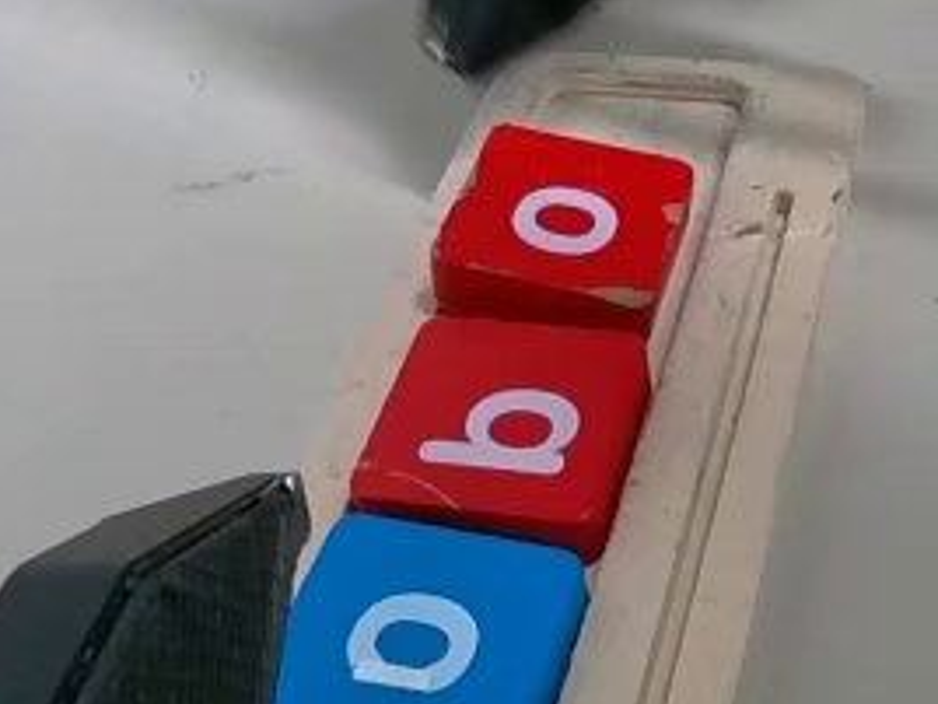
need width of the red letter block near (565, 225)
(in inches) Number only. 1.2
Could you estimate how far the blue tile near (432, 635) is from the camera (inches)? Number only. 5.9
How far off is the red letter block near (565, 225) from whoever took this picture (inches)? Number only. 7.3
